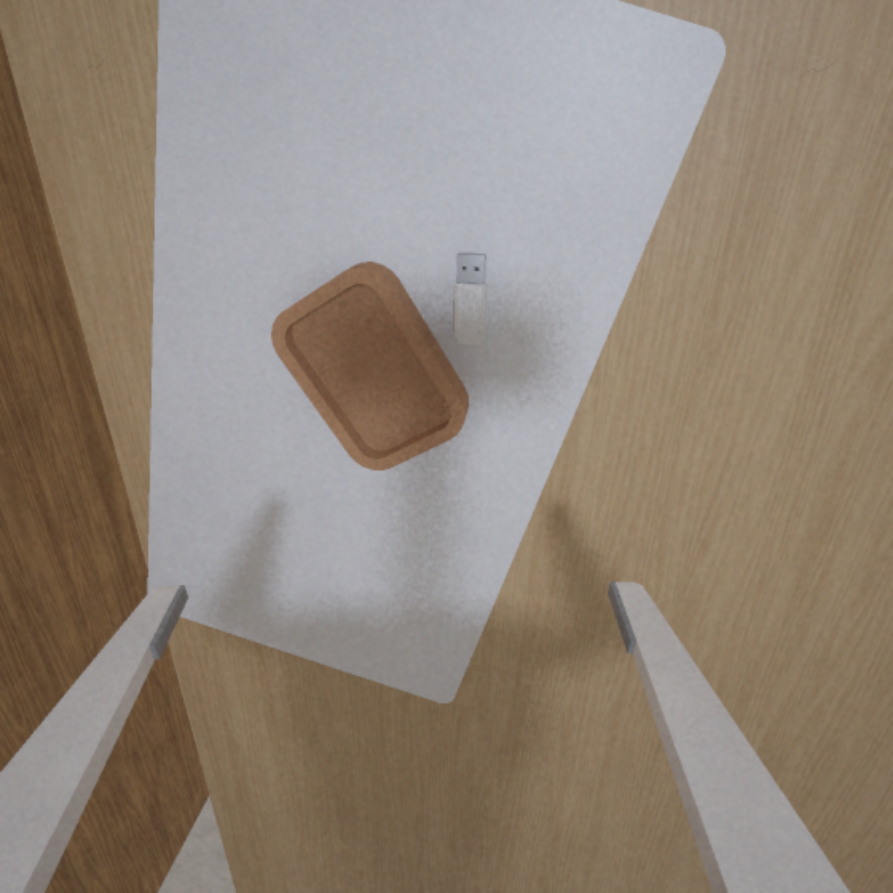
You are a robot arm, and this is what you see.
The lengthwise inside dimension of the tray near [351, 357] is 3 in.
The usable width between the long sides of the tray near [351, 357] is 2 in.
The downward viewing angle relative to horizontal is 61°.
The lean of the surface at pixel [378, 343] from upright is 90°.
